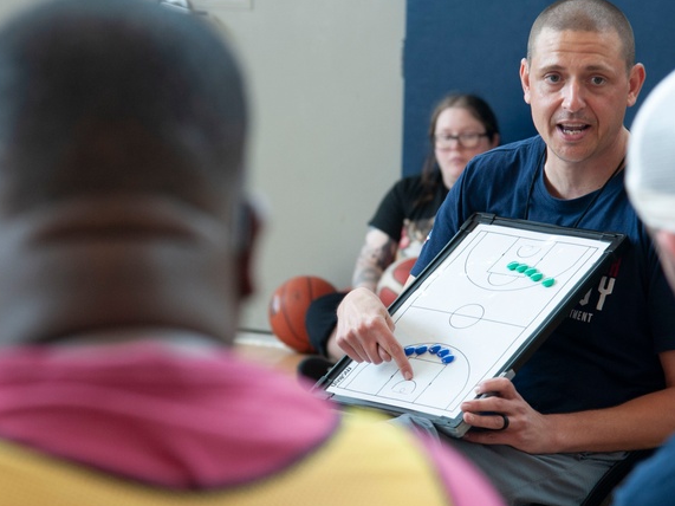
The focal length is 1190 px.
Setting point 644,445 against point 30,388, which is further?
point 644,445

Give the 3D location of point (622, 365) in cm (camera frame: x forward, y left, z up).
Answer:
(226, -53, -21)

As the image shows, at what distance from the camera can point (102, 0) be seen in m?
0.71

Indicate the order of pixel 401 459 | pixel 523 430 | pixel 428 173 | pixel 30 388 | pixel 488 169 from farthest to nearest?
pixel 428 173 > pixel 488 169 > pixel 523 430 > pixel 401 459 > pixel 30 388

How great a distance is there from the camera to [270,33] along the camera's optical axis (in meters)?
5.30

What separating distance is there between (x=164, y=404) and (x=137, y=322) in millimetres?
49

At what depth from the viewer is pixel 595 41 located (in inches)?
93.8

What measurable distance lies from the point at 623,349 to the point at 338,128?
10.3 ft

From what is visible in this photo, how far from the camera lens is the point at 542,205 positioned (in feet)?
7.90

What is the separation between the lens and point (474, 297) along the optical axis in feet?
7.63

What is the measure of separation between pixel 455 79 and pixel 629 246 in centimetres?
281

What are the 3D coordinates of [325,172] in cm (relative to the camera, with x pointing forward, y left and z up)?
(530, 5, 36)

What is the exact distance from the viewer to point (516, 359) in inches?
84.1

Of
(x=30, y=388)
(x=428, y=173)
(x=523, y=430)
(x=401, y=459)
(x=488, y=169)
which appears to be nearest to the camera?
(x=30, y=388)

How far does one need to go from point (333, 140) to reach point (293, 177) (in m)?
0.26

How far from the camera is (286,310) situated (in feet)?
16.4

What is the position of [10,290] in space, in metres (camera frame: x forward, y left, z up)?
(0.67, 0.19, -0.02)

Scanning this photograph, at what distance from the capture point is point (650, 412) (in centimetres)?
219

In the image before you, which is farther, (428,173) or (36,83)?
(428,173)

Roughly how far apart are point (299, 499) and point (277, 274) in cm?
475

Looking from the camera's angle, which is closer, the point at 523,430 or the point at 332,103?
the point at 523,430

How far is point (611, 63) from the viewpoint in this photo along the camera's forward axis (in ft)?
7.79

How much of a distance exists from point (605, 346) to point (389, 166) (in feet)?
9.86
